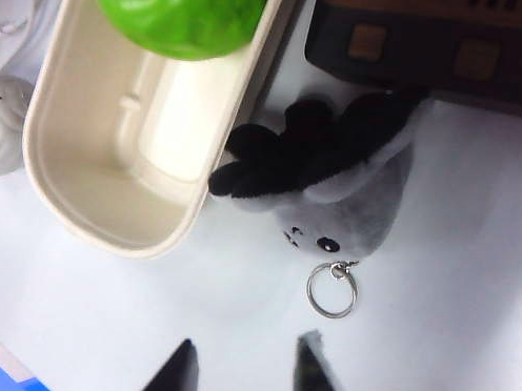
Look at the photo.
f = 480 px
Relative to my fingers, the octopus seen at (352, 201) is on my right.
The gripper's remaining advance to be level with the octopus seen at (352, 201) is 0.077 m.
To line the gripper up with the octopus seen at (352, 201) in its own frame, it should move 0.030 m to the right and 0.022 m down.
